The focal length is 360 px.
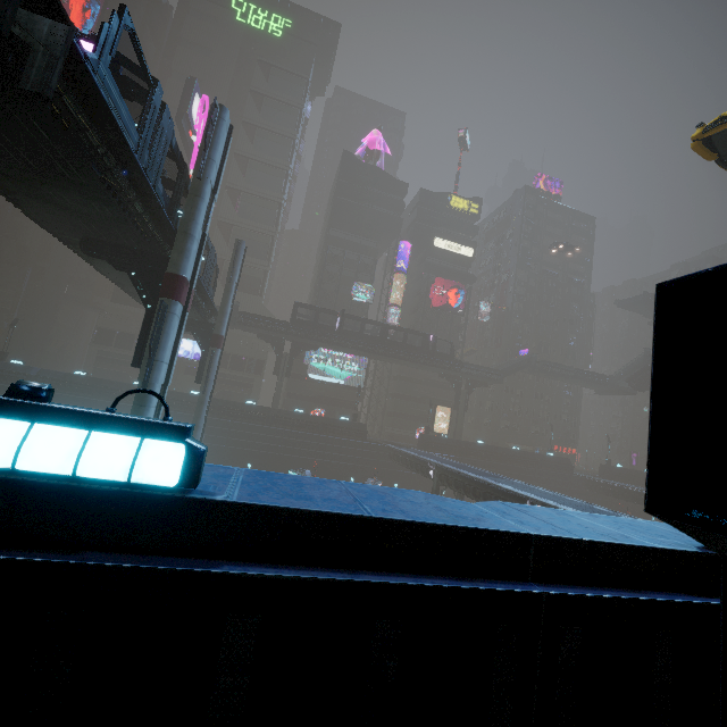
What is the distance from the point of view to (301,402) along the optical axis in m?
53.8

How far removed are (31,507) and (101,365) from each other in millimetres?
60644

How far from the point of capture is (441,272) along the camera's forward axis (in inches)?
2425

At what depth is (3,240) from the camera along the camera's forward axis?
154 ft

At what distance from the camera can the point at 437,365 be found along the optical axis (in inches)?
1948

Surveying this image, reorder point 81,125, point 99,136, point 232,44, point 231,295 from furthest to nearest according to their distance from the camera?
point 232,44 > point 231,295 > point 99,136 > point 81,125

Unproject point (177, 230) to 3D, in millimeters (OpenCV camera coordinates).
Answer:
(-7780, -5591, 15227)

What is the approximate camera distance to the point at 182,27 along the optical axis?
6222 centimetres

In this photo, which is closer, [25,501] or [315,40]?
[25,501]

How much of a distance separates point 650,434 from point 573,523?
1827 mm

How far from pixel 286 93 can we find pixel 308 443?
60.5 metres

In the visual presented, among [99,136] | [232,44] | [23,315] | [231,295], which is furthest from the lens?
[232,44]

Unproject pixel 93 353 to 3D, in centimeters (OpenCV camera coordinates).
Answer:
(-3808, -136, 5131)

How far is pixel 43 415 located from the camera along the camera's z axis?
211cm

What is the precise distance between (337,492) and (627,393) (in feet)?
224

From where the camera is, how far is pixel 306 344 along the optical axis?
4781cm

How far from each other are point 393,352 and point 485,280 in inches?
1471

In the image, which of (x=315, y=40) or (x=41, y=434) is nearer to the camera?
(x=41, y=434)

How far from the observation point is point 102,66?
8.93m

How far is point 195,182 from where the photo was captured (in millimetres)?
15484

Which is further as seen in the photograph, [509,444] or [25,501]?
[509,444]

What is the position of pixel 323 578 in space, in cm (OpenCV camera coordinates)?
(-25, 134, 227)

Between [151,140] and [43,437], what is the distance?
14.3 meters
